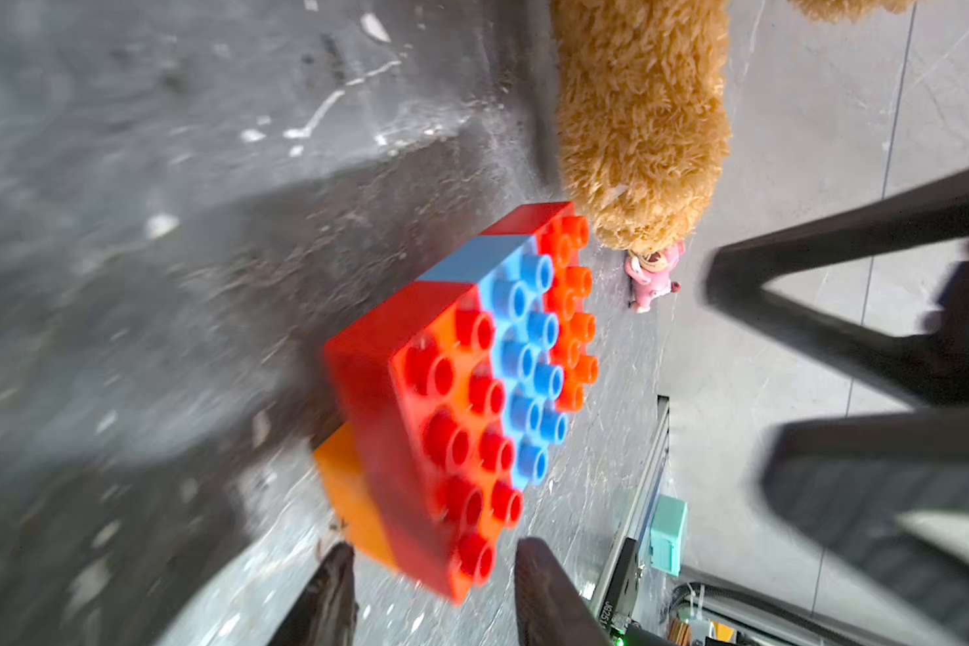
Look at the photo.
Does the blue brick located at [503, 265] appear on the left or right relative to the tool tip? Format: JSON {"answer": "right"}
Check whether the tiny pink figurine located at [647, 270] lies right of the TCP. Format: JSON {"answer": true}
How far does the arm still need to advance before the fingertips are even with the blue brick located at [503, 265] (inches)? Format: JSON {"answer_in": 1.5}
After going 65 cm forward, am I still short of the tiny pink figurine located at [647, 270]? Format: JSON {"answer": false}
